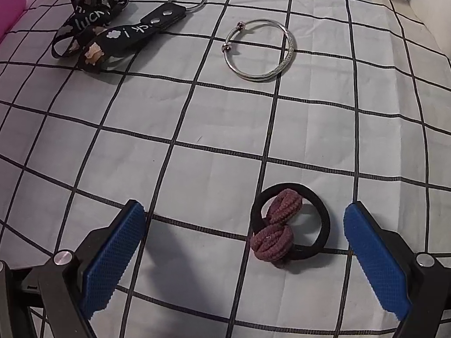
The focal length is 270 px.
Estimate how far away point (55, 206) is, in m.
0.12
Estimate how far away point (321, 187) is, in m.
0.12
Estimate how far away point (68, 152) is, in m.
0.13
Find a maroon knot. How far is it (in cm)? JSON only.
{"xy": [270, 245], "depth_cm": 9.7}
